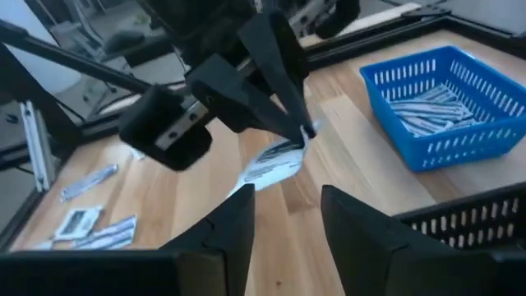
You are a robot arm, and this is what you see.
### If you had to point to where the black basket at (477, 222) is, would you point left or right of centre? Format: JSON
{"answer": "right"}

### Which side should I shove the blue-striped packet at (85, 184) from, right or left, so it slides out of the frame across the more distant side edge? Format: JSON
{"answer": "left"}

